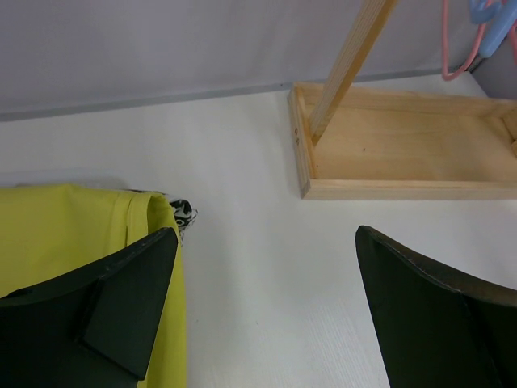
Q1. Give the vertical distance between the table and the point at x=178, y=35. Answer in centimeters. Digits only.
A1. 12.4

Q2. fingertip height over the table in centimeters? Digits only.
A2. 35.2

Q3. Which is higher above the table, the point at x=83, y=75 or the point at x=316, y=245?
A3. point at x=83, y=75

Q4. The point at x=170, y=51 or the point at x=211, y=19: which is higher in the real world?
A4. point at x=211, y=19

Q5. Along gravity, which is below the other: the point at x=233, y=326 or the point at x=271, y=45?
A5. point at x=233, y=326

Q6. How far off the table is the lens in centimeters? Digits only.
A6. 49.1

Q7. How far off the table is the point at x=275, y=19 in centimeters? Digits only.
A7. 14.4

